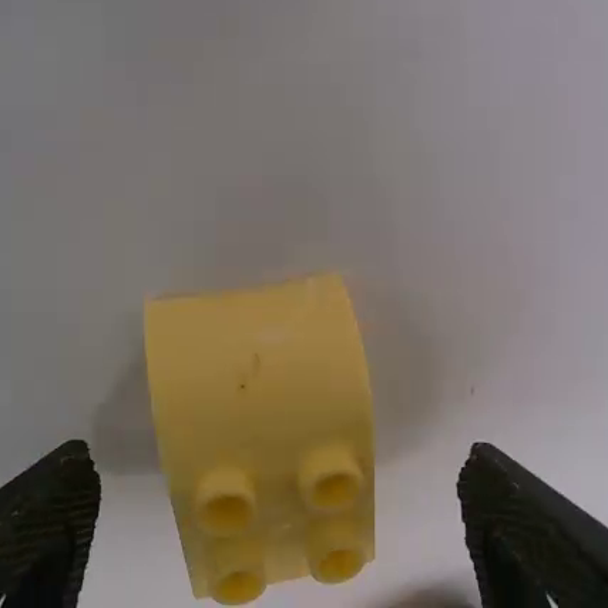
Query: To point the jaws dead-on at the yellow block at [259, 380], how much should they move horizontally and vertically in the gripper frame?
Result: left by 2 mm, up by 25 mm
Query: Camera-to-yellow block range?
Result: 78 mm
